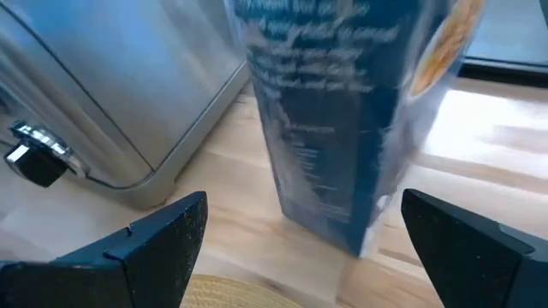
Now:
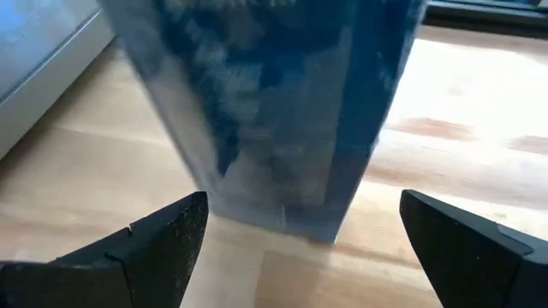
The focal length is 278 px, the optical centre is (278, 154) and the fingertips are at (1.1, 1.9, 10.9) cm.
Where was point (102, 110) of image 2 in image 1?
[230, 140]
